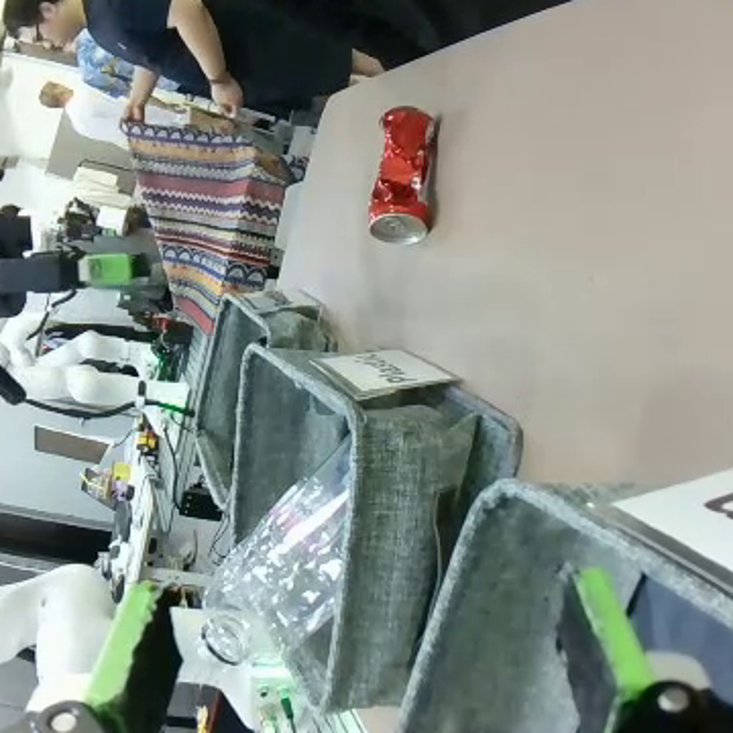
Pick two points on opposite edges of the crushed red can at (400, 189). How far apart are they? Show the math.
Actual size ≈ 12.7 cm
Edge pixels: (398, 243), (405, 107)
Size in the image = √((405 - 398)² + (243 - 107)²) = 136 px
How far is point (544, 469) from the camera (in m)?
0.43
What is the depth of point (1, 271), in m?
0.54
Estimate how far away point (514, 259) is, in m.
0.50
